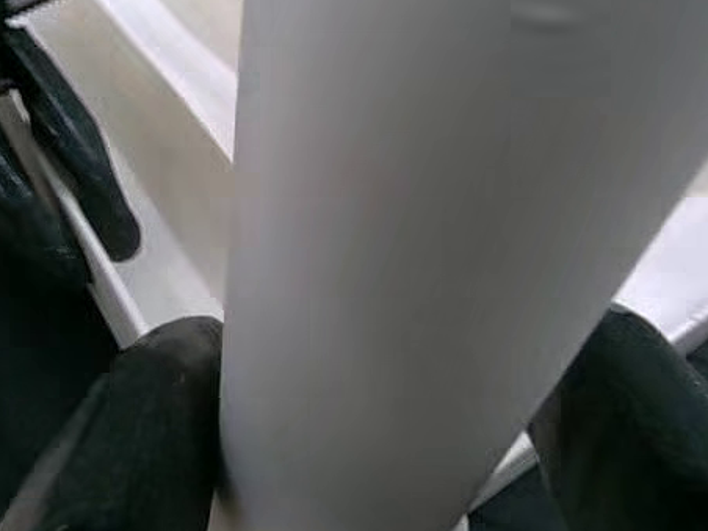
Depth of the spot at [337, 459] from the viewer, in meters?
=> Approximately 0.065 meters.
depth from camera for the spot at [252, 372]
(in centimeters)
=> Approximately 6.3 centimeters.
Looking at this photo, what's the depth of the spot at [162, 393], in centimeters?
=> Approximately 6.6 centimeters.
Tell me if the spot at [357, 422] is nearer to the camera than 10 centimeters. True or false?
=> True.
